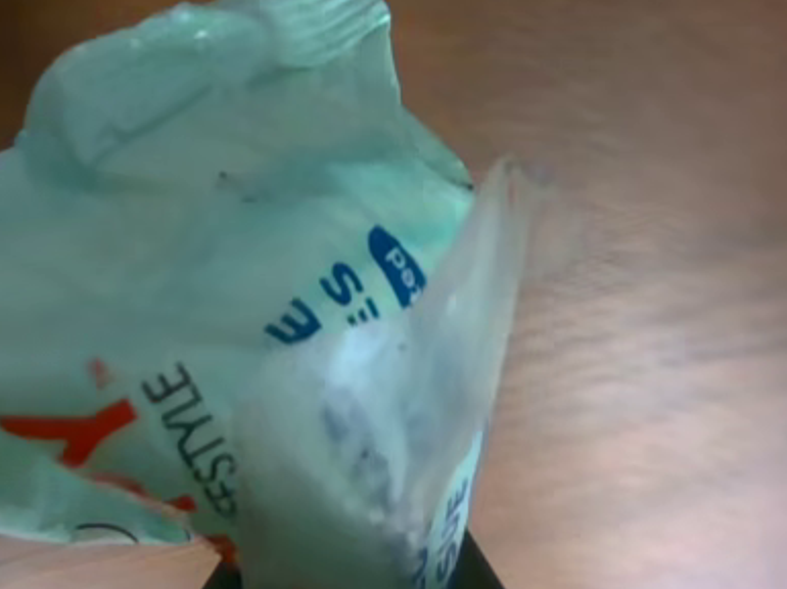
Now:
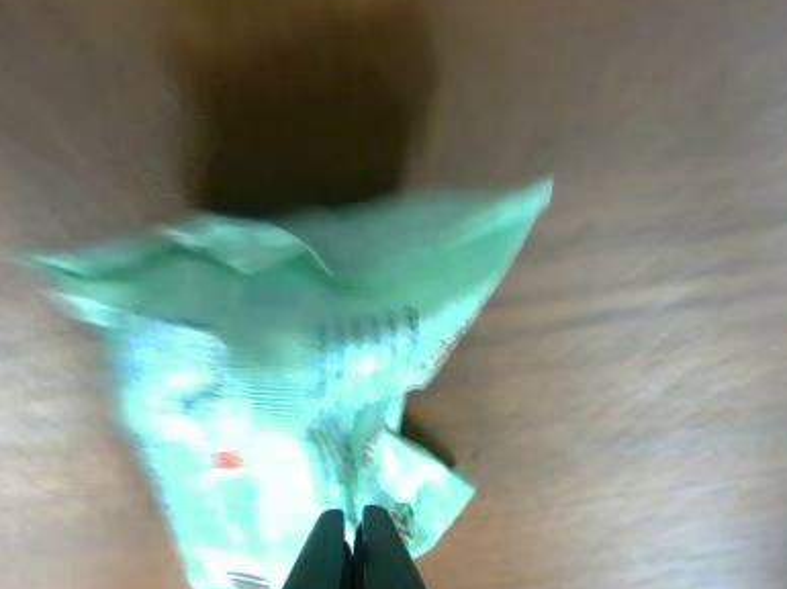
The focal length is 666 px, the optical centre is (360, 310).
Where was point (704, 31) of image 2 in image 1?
out of view
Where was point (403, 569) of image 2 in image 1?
on the gripper
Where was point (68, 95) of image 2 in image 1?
[768, 139]
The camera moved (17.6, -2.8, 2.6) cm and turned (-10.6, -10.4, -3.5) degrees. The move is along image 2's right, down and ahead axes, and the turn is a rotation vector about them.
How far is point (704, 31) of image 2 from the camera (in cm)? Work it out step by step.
Same point in image 1: out of view, so can't triangulate
Depth ≈ 10.2 cm
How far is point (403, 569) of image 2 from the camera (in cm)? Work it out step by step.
Same point in image 1: it moves with the camera, so can't triangulate
Depth ≈ 7.6 cm
